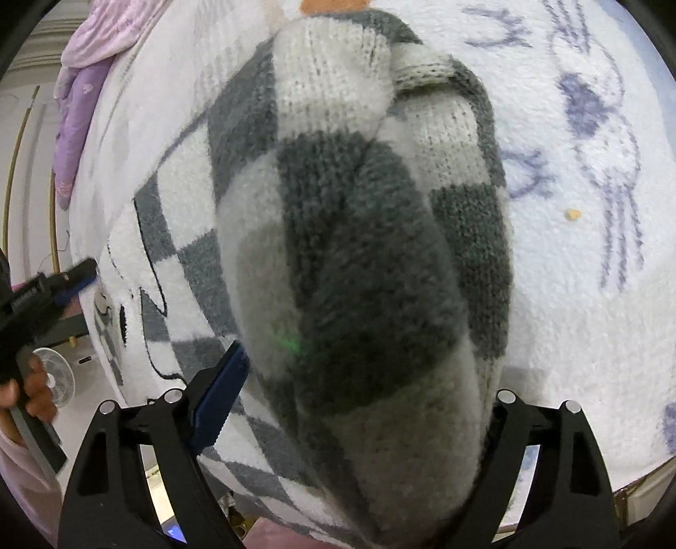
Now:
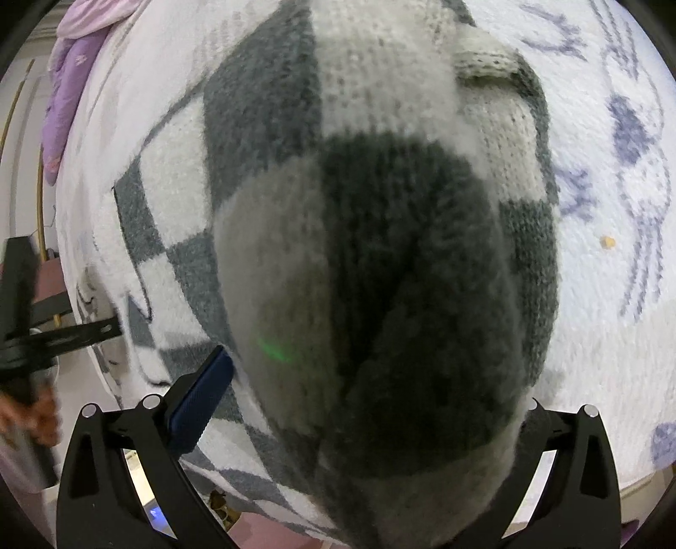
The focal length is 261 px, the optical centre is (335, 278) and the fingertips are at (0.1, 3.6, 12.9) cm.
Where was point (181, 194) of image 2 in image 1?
[193, 202]
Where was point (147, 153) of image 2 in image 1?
[164, 168]
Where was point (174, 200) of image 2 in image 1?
[187, 207]
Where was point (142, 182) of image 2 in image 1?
[158, 193]
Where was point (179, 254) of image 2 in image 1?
[188, 255]
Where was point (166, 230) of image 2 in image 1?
[178, 234]
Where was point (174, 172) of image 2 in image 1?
[186, 184]
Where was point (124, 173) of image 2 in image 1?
[143, 186]
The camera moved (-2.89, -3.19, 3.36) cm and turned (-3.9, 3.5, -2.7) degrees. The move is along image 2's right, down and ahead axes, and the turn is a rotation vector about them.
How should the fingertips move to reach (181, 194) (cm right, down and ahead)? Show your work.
Same point in image 1: (193, 202)
Lens distortion: too large to triangulate
Depth ~ 11.0 cm
Right of the camera ~ -7.8 cm
Down from the camera ~ -4.3 cm
Offset = (right, down, depth) - fingertips = (-7.8, -4.3, 11.0) - (0.1, 3.6, 12.9) = (-7.9, -7.9, -1.9) cm
Between the fingers? no
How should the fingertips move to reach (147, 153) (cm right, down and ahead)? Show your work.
Same point in image 1: (164, 168)
Lens distortion: too large to triangulate
Depth ~ 11.9 cm
Right of the camera ~ -12.0 cm
Down from the camera ~ -8.0 cm
Offset = (right, down, depth) - fingertips = (-12.0, -8.0, 11.9) - (0.1, 3.6, 12.9) = (-12.1, -11.6, -1.0) cm
Between the fingers? no
